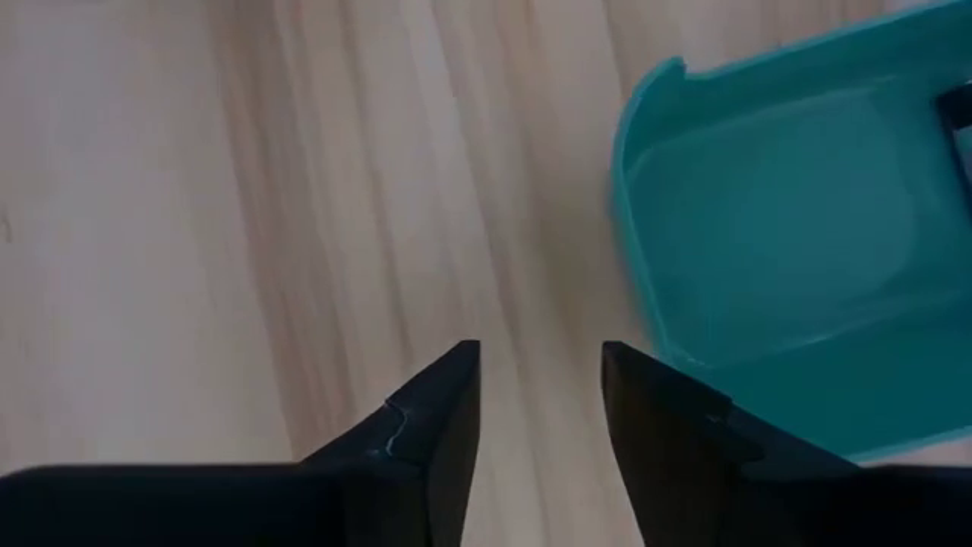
> How far is the teal bin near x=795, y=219 displaced sideways from the gripper fingers? Roughly is fine.
Right by 94 mm.
> Along the approach axis, how far is the teal bin ahead of the jaws? Roughly is fine.
69 mm.
> Compute the up-down displacement of the teal bin from the gripper's pointing axis in the tool frame. Roughly is fine.
Up by 15 mm.
